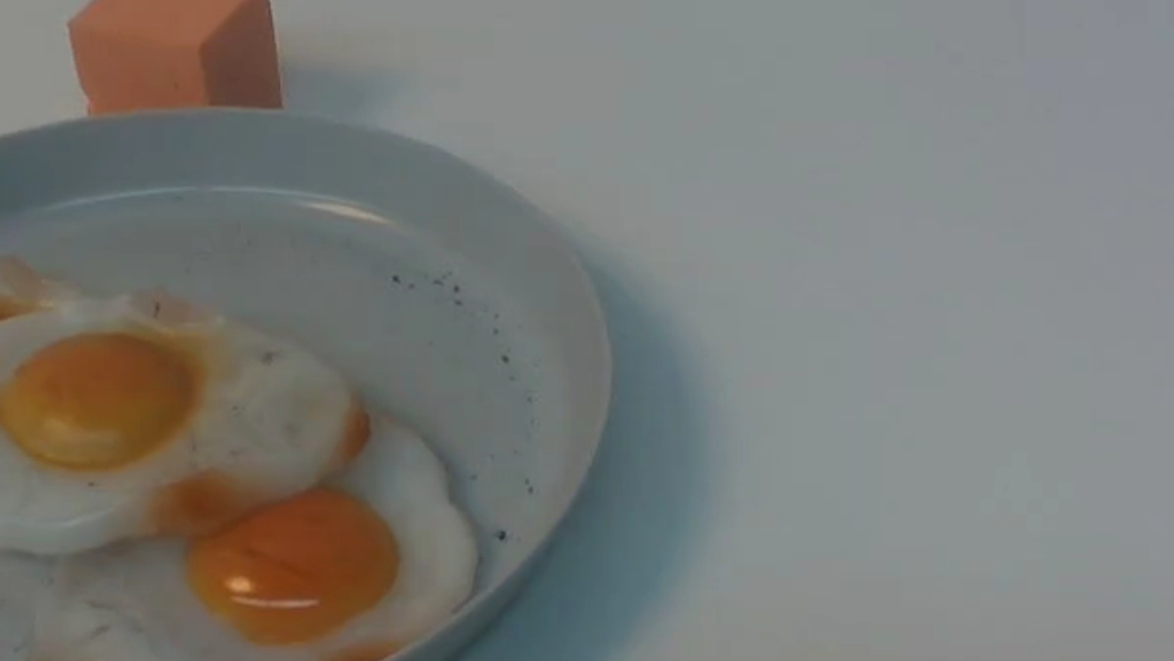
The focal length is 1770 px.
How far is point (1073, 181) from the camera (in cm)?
38.8
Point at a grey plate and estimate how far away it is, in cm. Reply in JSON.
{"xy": [314, 224], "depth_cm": 39.3}
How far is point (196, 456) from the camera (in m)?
0.318
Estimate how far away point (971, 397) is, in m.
0.340
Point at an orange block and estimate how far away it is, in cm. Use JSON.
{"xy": [175, 28], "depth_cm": 40.0}
